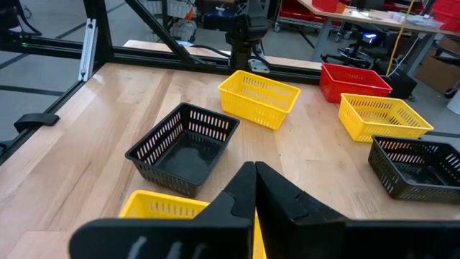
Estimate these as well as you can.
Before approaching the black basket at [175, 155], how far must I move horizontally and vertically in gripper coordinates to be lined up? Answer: 103 mm left, 115 mm down.
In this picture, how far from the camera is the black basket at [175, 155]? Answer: Around 378 mm.
